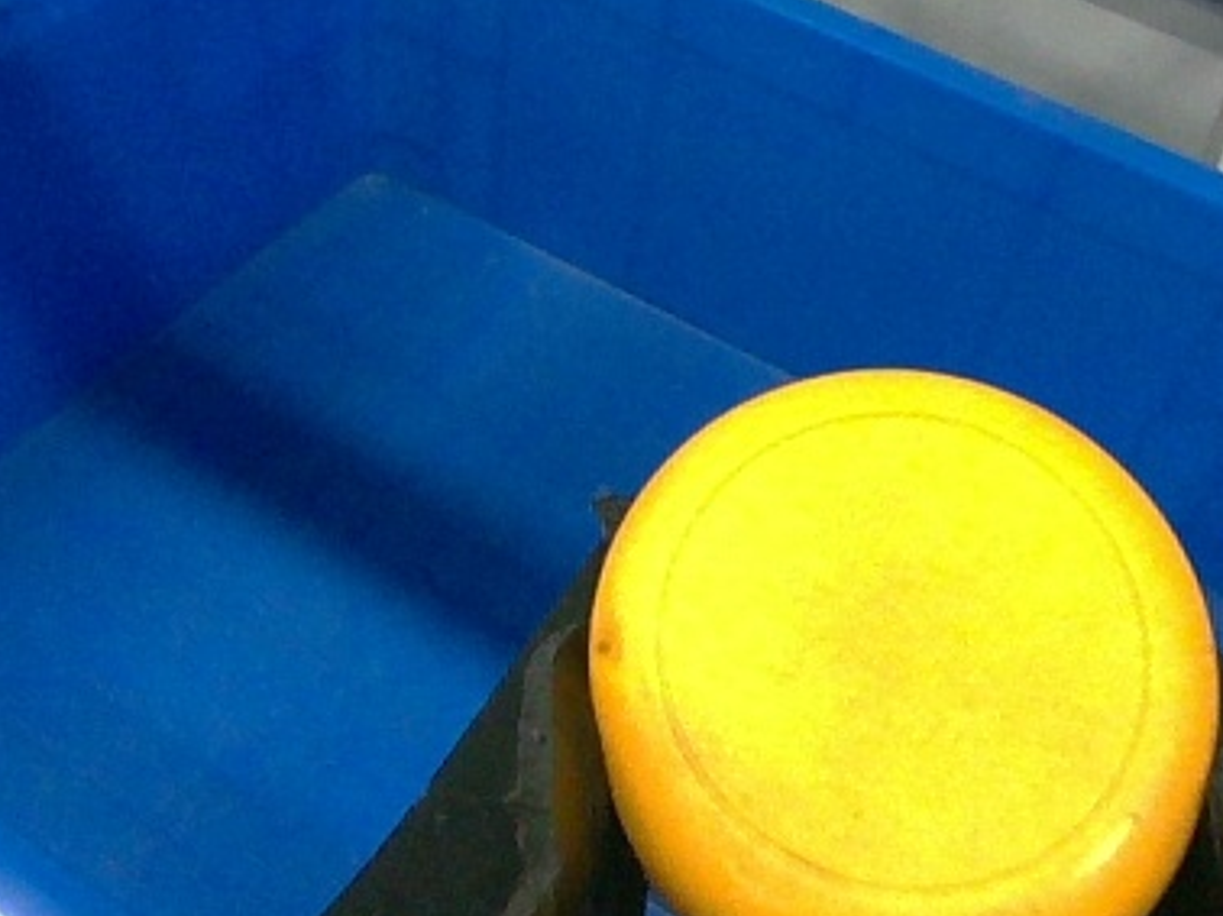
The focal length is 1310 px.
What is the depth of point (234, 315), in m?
0.49
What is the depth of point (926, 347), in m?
0.46
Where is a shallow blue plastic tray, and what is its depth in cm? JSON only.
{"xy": [192, 305], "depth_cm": 48.5}
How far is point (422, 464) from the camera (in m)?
0.46
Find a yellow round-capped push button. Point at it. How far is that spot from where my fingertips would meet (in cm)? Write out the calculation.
Where the fingertips would meet: pixel (848, 575), depth ~ 10.1 cm
Yellow round-capped push button: pixel (904, 668), depth ~ 7.2 cm
Forward = object depth - fingertip depth = 7.2 - 10.1 = -2.9 cm
Right of the fingertips ~ 0.0 cm
Down from the fingertips ~ -0.1 cm
Total distance = sqrt(forward**2 + right**2 + down**2) = sqrt((-2.9)**2 + 0.0**2 + (-0.1)**2) = 2.9 cm
